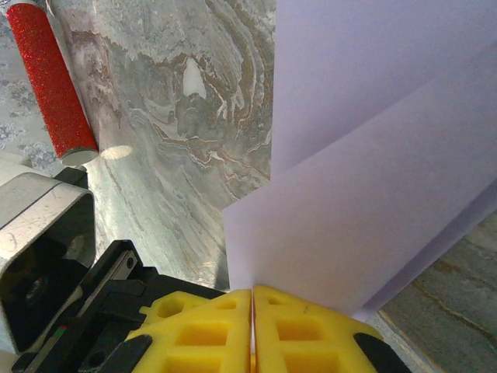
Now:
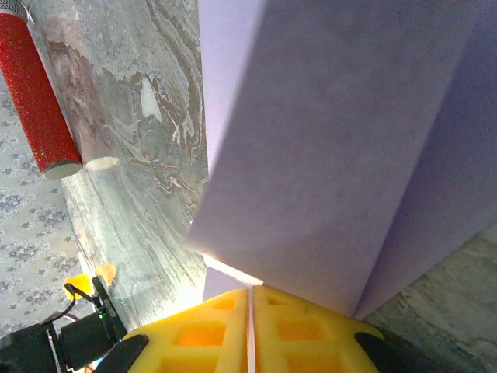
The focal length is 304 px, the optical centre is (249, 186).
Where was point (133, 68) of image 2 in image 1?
[177, 50]
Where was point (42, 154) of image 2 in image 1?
[60, 140]
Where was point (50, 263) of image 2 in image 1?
hidden
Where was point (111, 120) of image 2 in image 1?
[142, 103]
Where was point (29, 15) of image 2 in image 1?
[48, 7]
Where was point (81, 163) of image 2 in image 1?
[97, 150]
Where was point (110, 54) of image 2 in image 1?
[150, 39]
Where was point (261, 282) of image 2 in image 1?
moved
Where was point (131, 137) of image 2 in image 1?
[166, 118]
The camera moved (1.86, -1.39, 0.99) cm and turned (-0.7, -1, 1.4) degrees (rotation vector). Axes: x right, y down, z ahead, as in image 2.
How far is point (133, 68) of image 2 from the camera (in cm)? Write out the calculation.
In image 1: (177, 50)
Lens distortion: small
With the camera's turn undone = (177, 50) rotated by (0.7, 1, -1.4) degrees = (179, 48)
Shift in x = 179 − 133 = 46 px
Pixels from centre = 179 − 249 = -70 px
Depth = (focal length × move right − pixels from centre × move ahead) ÷ shift = (304 × 1.86 − (-70) × 0.99) ÷ 46 = (565.44 − (-69.3)) ÷ 46 = 634.74 ÷ 46 = 13.8 cm
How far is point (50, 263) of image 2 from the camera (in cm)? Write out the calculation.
In image 1: hidden, so can't triangulate
Estimated depth ≈ 66.2 cm
